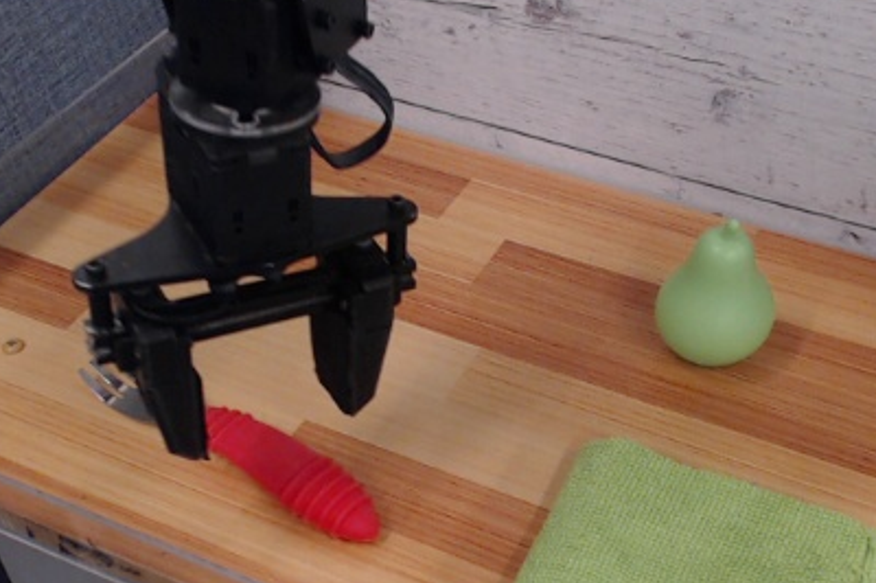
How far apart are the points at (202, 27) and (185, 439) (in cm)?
12.5
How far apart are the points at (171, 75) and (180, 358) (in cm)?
7.8
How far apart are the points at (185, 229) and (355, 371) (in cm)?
6.9
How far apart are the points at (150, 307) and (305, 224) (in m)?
0.05
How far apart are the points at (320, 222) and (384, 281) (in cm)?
2.6
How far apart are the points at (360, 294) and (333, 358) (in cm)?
3.6
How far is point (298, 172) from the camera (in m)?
0.36
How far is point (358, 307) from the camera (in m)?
0.40
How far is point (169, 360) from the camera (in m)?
0.38
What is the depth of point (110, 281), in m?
0.36
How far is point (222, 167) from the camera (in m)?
0.35
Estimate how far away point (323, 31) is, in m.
0.34
